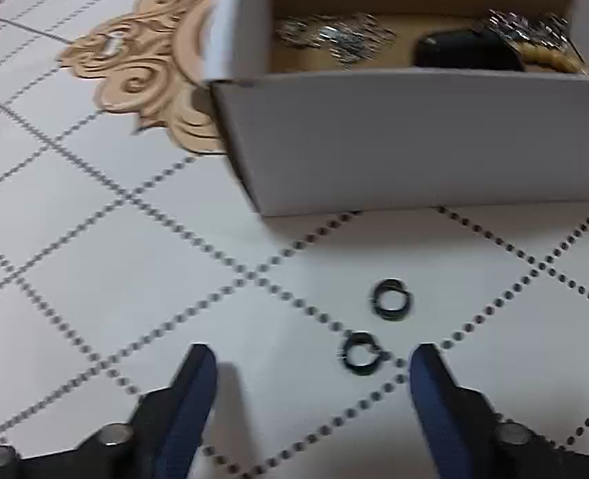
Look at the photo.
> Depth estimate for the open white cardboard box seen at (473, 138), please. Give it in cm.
Approximately 10.7 cm.
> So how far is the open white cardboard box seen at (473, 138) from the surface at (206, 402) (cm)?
Approximately 10.2 cm.
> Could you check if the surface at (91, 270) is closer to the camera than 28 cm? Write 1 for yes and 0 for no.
1
